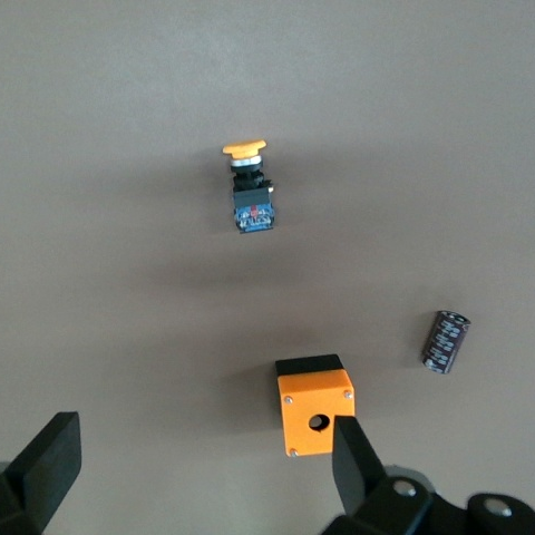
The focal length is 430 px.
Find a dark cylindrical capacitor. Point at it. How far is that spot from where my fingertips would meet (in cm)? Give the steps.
Where the fingertips would meet: pixel (210, 426), depth ≈ 16.4 cm
Dark cylindrical capacitor: pixel (450, 328), depth ≈ 44.6 cm
Forward = object depth − fingertip depth = 44.6 − 16.4 = 28.2 cm
Right of the fingertips ≈ 23.1 cm
Down from the fingertips ≈ 0.2 cm
Straight-line distance = √(forward² + right² + down²) = √(28.2² + 23.1² + 0.2²) = 36.5 cm
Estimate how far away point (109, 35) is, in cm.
36.7
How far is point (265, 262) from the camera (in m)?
0.440
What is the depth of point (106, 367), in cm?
47.7
